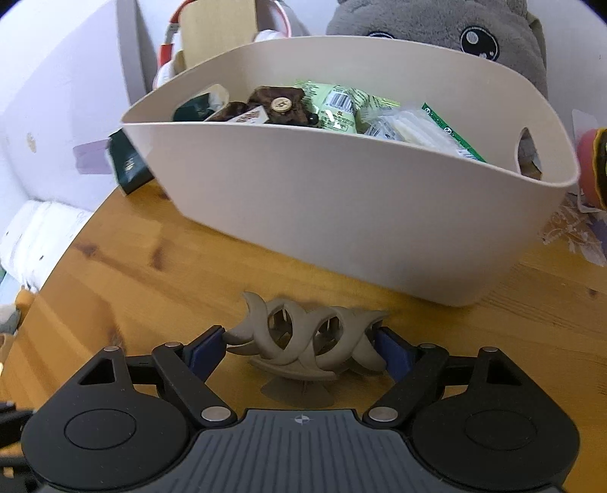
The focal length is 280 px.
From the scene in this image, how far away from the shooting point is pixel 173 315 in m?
0.196

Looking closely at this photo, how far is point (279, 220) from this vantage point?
164 millimetres

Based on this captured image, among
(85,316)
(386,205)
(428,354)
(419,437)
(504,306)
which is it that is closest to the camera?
(419,437)

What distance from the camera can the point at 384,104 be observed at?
234 mm

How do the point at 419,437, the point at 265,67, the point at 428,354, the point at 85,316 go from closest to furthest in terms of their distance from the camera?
the point at 419,437 → the point at 428,354 → the point at 85,316 → the point at 265,67

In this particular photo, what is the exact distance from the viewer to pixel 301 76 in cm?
26.3

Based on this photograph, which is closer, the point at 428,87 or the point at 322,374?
the point at 322,374

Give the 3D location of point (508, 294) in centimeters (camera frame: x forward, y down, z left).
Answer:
(16.8, 2.1, -15.3)

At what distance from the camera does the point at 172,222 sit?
25.8cm

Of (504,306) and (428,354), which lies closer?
(428,354)

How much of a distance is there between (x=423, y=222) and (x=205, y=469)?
11.4cm

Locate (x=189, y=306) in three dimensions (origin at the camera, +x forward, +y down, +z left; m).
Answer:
(0.199, 0.031, 0.085)

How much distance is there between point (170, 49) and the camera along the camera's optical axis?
0.323 metres

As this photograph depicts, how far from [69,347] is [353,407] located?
0.250 metres

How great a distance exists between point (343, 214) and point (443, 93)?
197 mm

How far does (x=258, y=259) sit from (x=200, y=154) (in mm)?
95

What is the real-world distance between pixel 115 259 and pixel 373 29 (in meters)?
0.351

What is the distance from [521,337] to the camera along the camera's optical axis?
0.148m

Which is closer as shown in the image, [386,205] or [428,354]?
[428,354]

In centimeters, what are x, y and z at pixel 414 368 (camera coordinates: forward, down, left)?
(7.7, 3.1, -3.4)

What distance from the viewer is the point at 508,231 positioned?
3.65 inches

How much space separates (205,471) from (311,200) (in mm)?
118

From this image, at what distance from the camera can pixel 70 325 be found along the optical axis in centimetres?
20.3
